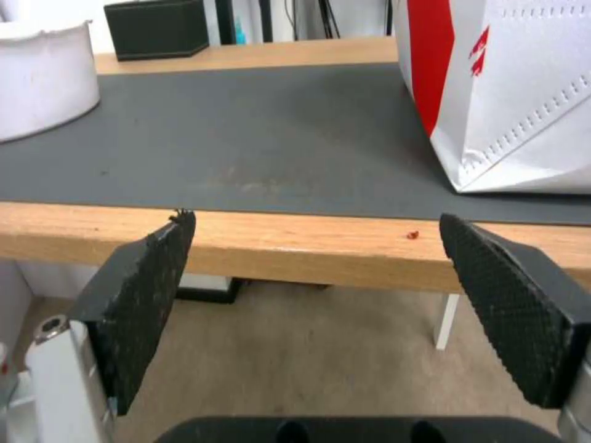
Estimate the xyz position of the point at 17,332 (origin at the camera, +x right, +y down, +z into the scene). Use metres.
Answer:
(-1.118, 0.333, 1.193)

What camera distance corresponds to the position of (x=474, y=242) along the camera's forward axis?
0.342 ft

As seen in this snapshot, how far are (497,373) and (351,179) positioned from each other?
41.42 inches

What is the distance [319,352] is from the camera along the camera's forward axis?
1.101 metres

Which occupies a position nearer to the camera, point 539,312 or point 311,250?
point 539,312

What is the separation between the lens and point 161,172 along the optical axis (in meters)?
0.307

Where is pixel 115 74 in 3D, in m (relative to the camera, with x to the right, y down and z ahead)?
(-0.389, -0.238, 0.638)

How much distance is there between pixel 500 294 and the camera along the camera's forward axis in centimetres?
9.2

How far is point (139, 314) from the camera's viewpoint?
84 mm

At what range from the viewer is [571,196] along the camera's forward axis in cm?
24.5

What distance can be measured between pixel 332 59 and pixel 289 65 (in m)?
0.089

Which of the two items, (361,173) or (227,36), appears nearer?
(361,173)

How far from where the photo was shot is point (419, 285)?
0.232 m

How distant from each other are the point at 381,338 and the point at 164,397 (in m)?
0.790

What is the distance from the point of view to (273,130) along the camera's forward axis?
0.364 meters

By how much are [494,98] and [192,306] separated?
1267 millimetres

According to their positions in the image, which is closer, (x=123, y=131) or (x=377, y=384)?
(x=123, y=131)

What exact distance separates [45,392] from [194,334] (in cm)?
122.0

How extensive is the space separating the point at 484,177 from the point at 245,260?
0.201 meters

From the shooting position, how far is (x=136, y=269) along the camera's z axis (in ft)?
0.277

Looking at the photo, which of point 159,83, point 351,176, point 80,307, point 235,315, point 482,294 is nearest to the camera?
point 80,307

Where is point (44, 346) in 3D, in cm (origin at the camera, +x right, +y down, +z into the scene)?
(-5.7, 2.1, 6.7)

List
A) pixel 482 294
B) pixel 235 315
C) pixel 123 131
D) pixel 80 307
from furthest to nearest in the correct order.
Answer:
pixel 235 315 → pixel 123 131 → pixel 482 294 → pixel 80 307
